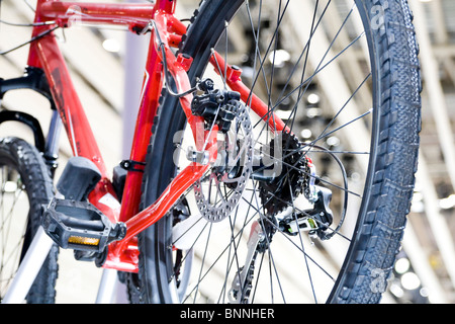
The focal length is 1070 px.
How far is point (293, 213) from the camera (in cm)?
135.0
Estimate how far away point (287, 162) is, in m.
1.365
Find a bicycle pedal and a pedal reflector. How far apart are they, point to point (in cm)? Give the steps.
Bicycle pedal: pixel (80, 226), depth ≈ 145.1 cm
Pedal reflector: pixel (83, 240), depth ≈ 144.9 cm
Gap in the image plane ≈ 2.0 cm
Depth gap = 145.1 − 144.9 = 0.2 cm
Distance = √(gap in the image plane² + depth gap²) = √(2.0² + 0.2²) = 2.0 cm
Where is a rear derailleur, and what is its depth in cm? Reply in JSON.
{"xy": [310, 217], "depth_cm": 134.6}
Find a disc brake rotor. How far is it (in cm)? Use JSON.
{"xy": [228, 170], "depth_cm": 137.2}
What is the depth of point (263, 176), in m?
1.360
